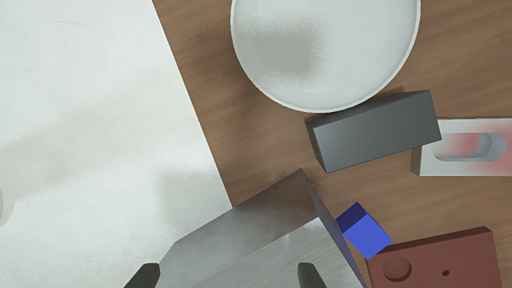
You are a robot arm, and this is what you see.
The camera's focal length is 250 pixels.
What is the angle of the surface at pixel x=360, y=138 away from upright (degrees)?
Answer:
90°
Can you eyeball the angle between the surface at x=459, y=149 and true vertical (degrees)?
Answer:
90°
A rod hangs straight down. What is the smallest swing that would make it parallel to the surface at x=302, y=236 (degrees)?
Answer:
90°
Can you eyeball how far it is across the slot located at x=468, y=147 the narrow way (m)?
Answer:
0.024 meters
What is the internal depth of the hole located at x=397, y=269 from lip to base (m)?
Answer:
0.005 meters
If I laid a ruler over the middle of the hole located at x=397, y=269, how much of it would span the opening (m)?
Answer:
0.026 meters
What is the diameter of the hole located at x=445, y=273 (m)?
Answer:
0.006 meters
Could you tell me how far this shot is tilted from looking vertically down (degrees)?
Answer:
10°
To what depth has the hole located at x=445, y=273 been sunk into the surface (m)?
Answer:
0.005 meters
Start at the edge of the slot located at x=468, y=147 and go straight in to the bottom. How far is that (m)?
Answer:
0.014 meters
